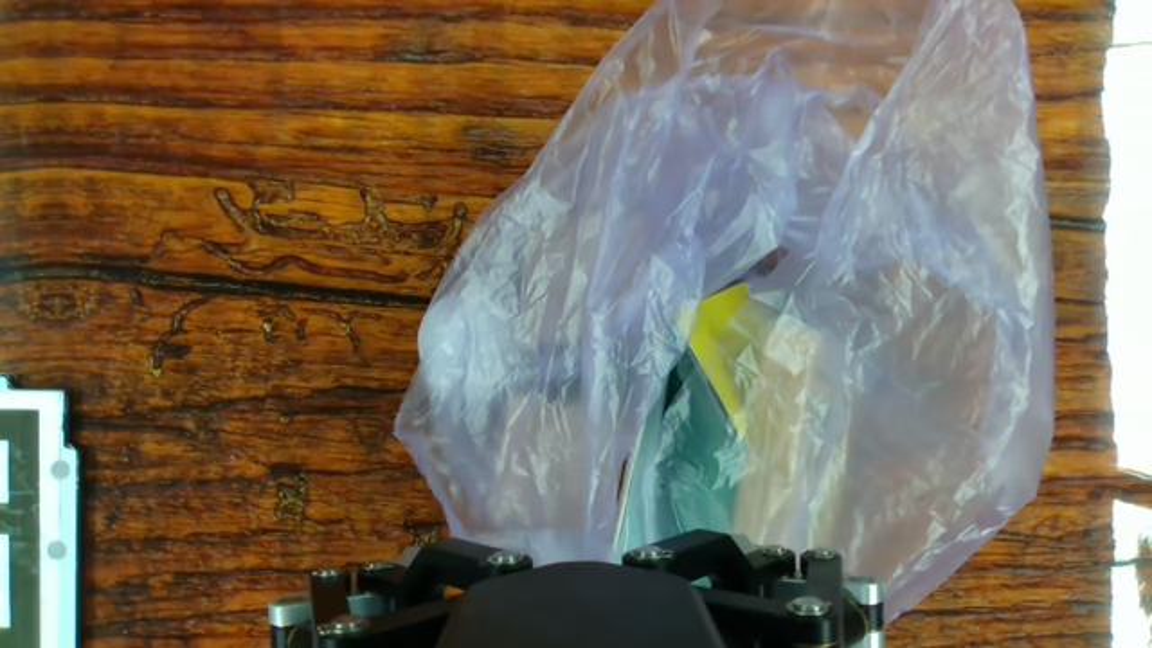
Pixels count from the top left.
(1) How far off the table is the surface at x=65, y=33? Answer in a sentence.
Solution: It's 0.0 centimetres up.
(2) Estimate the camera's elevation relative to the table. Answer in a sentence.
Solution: It's 44.1 centimetres up.
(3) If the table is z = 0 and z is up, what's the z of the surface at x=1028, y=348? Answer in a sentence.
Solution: Its height is 10.8 centimetres.
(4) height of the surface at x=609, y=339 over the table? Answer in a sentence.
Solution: It's 11.0 centimetres up.
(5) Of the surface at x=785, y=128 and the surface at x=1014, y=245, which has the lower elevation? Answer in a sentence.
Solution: The surface at x=785, y=128 is lower.
